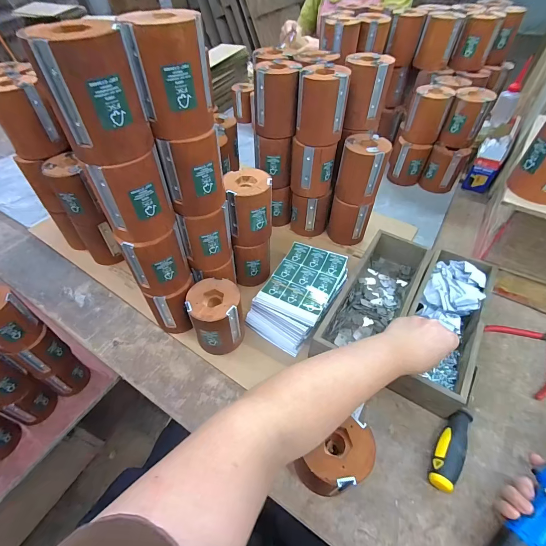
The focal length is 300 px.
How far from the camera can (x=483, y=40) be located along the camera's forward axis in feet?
2.357

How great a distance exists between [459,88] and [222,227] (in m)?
0.644

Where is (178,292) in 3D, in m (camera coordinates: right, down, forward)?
(-0.140, 0.029, 0.433)

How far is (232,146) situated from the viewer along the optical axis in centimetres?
59.2

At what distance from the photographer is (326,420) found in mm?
267

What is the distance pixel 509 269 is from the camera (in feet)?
1.739

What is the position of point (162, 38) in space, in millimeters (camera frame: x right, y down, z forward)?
(-99, -207, 262)

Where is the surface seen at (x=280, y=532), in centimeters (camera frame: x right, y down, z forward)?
(0.9, 33.3, 37.9)

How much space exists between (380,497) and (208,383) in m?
0.267

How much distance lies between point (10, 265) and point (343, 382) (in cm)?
71.0

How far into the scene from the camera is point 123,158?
0.946 feet

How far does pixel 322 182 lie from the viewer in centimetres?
57.1

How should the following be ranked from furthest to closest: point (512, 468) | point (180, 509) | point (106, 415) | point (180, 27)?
point (106, 415), point (512, 468), point (180, 27), point (180, 509)

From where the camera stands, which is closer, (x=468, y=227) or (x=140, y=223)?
(x=140, y=223)

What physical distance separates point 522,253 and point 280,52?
530mm

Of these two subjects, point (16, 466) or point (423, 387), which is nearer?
point (423, 387)

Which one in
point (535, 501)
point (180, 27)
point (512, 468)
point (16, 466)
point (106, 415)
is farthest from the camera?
point (106, 415)

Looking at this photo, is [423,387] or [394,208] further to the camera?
[394,208]

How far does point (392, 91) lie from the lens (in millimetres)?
850

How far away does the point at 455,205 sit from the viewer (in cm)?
77.0

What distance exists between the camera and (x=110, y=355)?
48.1cm

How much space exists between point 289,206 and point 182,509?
22.43 inches

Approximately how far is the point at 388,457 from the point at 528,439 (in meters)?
0.191
